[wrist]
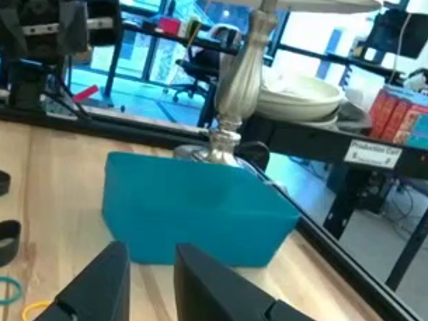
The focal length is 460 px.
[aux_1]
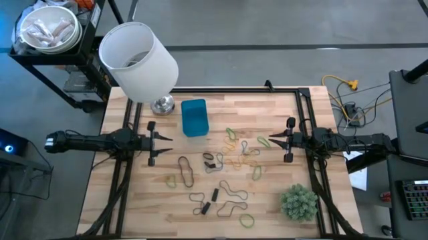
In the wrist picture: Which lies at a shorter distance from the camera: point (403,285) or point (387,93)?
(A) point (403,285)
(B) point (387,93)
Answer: (B) point (387,93)
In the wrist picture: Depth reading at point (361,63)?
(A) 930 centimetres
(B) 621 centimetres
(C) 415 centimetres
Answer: (C) 415 centimetres
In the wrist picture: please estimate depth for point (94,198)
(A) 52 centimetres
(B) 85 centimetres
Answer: (A) 52 centimetres
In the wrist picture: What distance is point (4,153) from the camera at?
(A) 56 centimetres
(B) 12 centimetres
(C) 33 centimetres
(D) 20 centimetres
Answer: (A) 56 centimetres
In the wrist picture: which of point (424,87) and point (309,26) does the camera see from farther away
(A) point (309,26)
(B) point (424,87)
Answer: (A) point (309,26)
